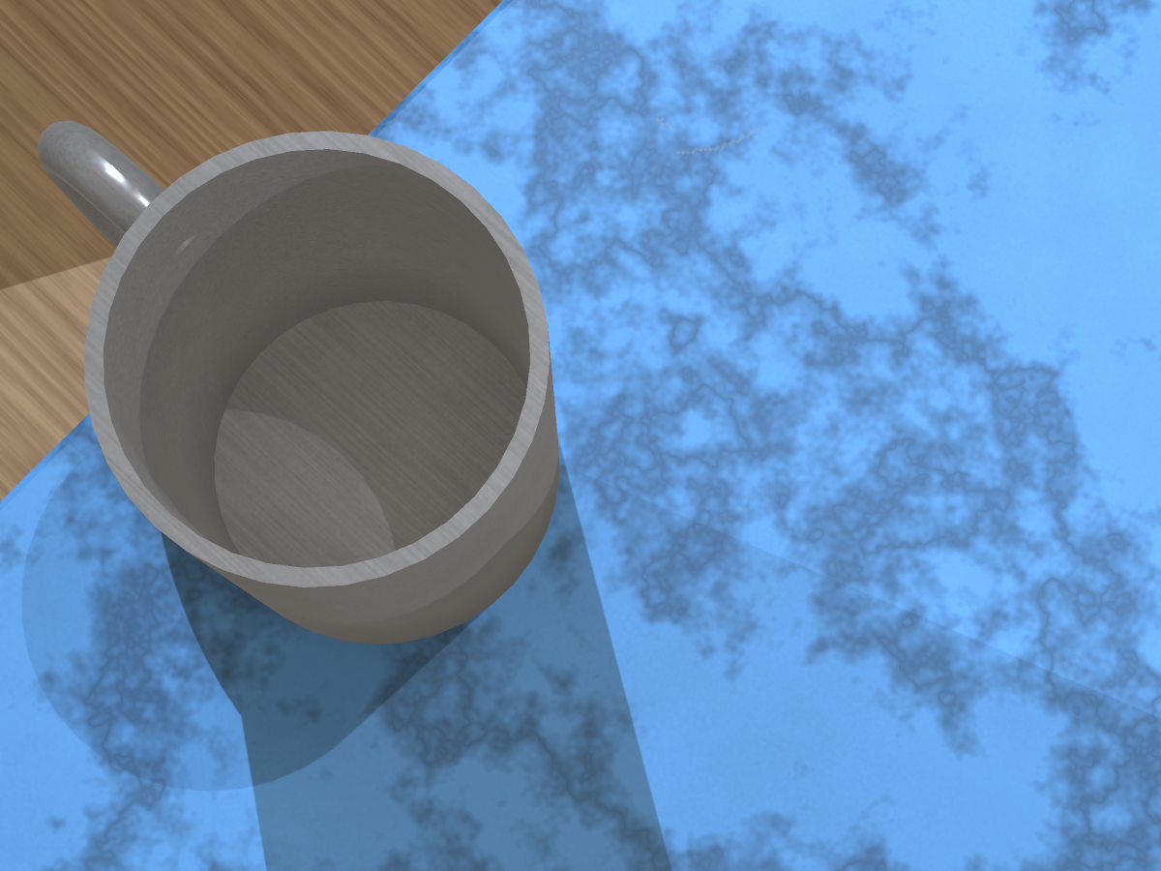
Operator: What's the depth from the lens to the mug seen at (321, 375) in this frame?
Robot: ~18.0 in.
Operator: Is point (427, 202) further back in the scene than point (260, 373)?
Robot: No.
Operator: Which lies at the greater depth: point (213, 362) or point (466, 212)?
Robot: Point (213, 362).
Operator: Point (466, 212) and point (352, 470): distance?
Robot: ~4.2 in.
